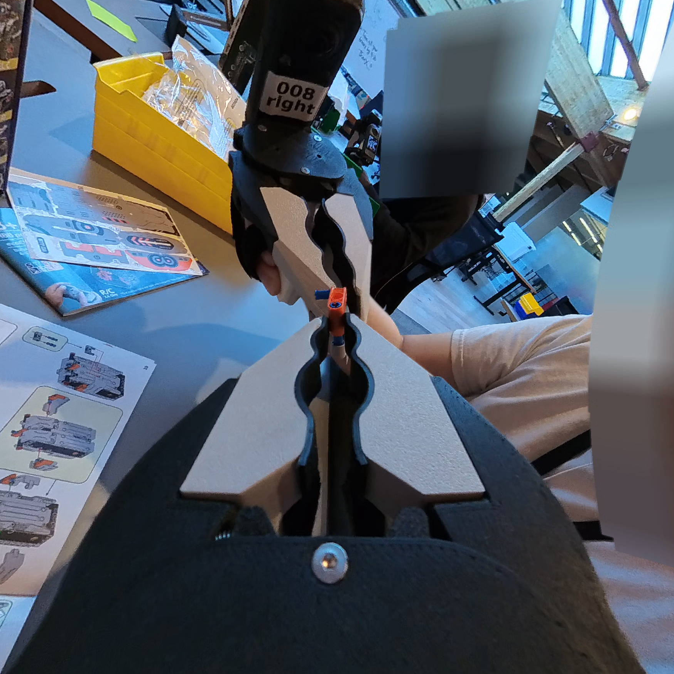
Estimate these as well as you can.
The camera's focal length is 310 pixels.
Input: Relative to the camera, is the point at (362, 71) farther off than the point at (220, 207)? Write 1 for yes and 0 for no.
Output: 1
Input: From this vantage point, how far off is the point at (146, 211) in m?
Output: about 0.429 m
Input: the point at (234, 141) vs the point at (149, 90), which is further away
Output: the point at (149, 90)
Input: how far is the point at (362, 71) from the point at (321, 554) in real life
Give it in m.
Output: about 4.095 m
